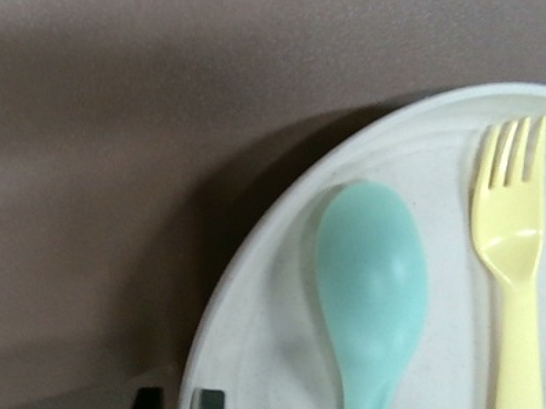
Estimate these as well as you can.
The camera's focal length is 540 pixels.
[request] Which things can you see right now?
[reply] I can see a plate, a spoon, a fork, and small dark tips at the bottom edge that are probably my gripper.
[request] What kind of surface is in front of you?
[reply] It's a plain, smooth-looking brownish-grey surface.
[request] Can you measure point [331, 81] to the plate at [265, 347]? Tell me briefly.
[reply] 8.5 cm
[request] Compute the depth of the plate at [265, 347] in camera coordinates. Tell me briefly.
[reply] 16.8 cm or so.
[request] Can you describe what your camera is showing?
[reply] I see part of a round white plate holding a light teal spoon and a pale yellow fork, on a plain brownish-grey surface.
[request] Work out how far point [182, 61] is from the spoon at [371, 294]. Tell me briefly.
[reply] They're about 8.7 cm apart.
